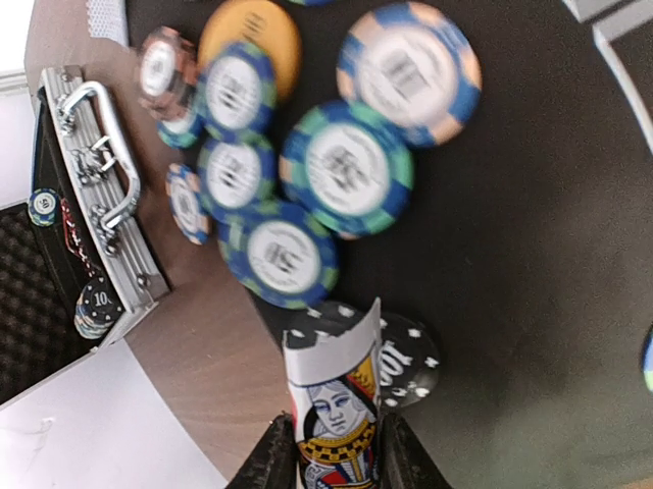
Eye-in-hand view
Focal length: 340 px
The point at <448, 423> or the point at <356, 56>: which one is nearer the camera? Answer: the point at <356, 56>
How far from the camera would you say the point at <62, 316> is? No need to be exact. Answer: about 291 mm
how about the point at <487, 417>, is it farther than 250 mm from the camera
Reply YES or NO. Answer: NO
From the point at <356, 56>, how far is the point at <187, 171>? No need to be exact. Answer: about 93 mm
What distance separates the point at <487, 417> from the point at <62, 316>? No need to be exact. Answer: about 401 mm
